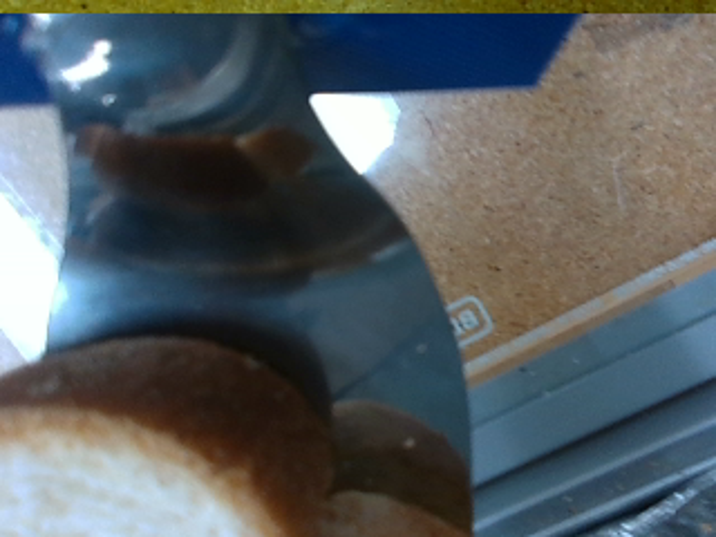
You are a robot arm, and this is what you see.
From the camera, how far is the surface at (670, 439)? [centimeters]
Around 15.9cm
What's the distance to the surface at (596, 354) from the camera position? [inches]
Around 6.7in
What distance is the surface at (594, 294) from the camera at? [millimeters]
Around 234mm
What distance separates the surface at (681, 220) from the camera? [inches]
Around 8.8in
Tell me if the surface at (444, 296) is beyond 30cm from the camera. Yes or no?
No
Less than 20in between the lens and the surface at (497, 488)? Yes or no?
Yes
